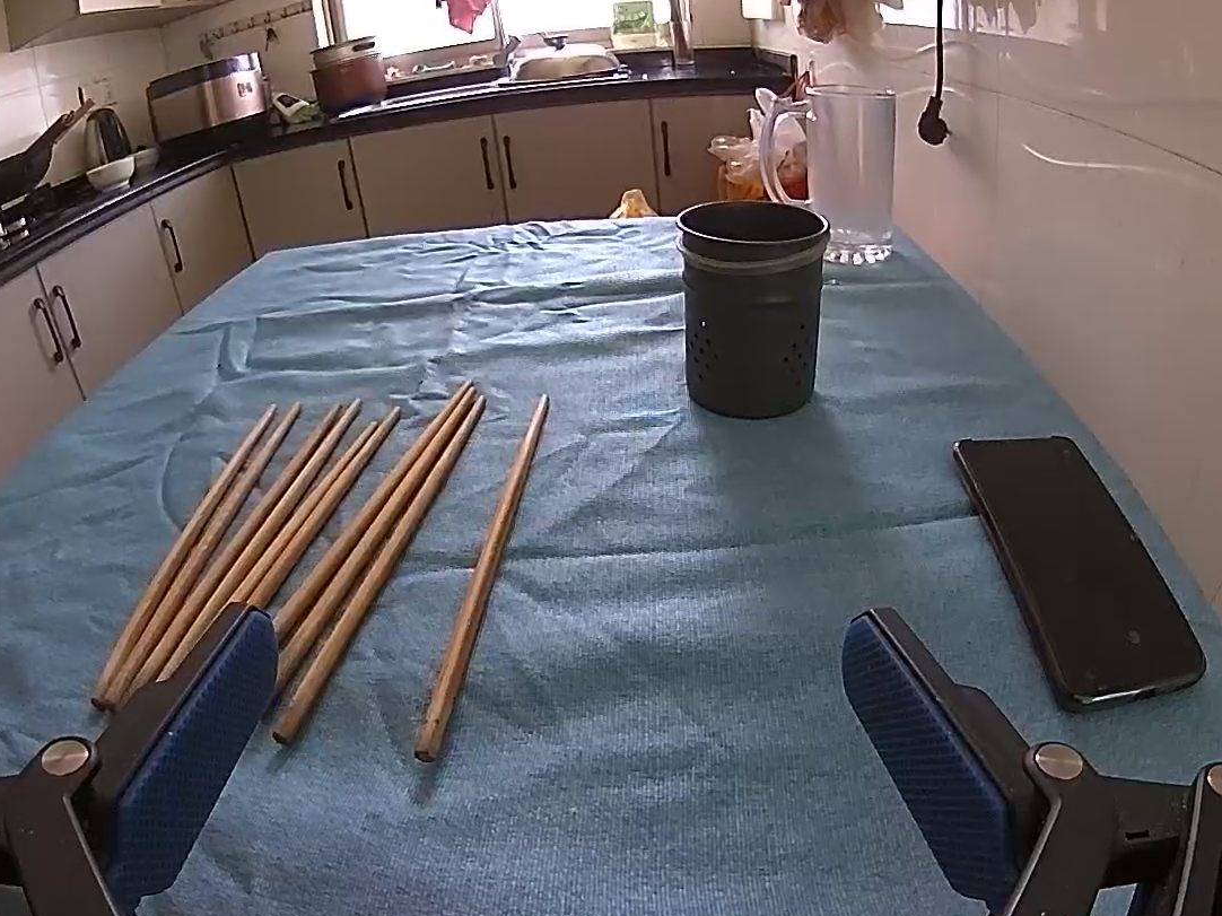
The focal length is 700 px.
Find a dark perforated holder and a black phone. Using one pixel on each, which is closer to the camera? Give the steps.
Dark perforated holder: pixel (753, 322), depth ≈ 33.4 cm
Black phone: pixel (1075, 567), depth ≈ 22.2 cm
Comparison: 22.2 < 33.4
Answer: black phone
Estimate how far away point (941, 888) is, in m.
0.140
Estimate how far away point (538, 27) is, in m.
1.911
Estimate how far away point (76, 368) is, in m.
1.090
